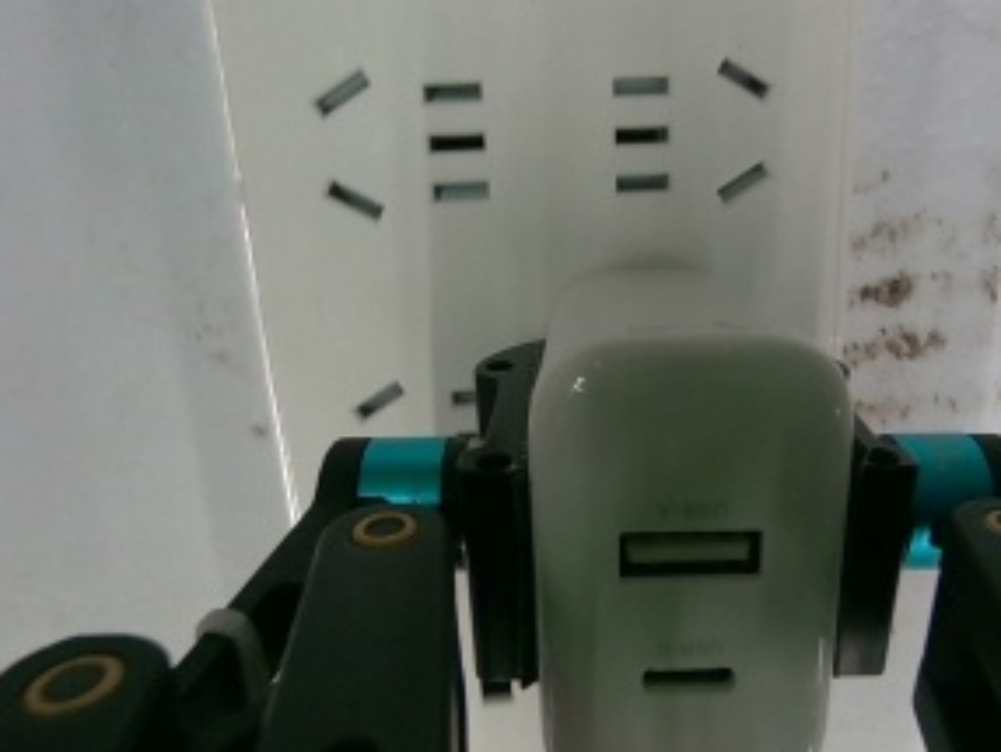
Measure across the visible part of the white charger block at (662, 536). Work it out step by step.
Real span ≈ 3.0 cm
Edge pixels: (537, 536), (841, 536)
Apparent span = 841 − 537 = 304 px
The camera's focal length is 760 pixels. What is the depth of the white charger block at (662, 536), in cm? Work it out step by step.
Distance from the camera = focal length × real span ÷ apparent span = 760 × 3.0 ÷ 304 = 7.5 cm
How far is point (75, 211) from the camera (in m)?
0.126
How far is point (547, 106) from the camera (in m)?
0.103
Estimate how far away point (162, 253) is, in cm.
13.0
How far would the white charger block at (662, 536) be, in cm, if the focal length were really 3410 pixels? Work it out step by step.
Distance from the camera = focal length × real span ÷ apparent span = 3410 × 3.0 ÷ 304 = 33.7 cm
